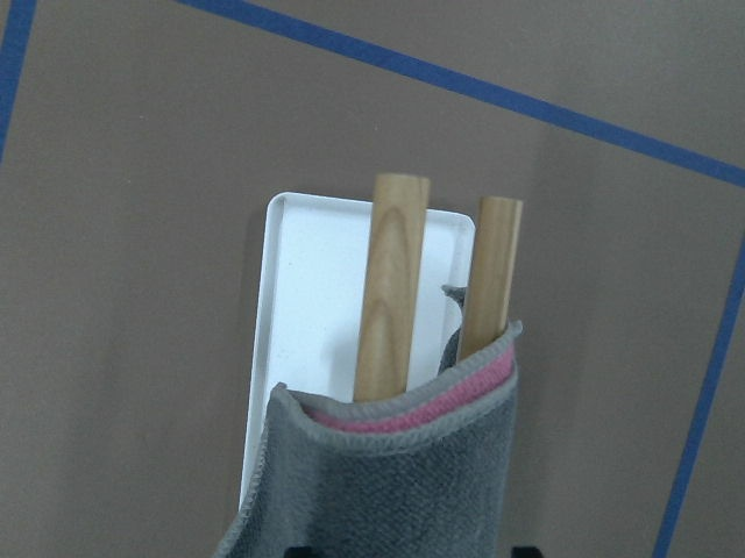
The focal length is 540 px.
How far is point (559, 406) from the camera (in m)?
0.31
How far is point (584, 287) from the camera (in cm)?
30.2
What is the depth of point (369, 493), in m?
0.15
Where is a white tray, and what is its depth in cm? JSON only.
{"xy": [314, 260], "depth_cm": 27.2}
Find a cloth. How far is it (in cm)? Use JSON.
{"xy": [412, 488], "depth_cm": 14.8}
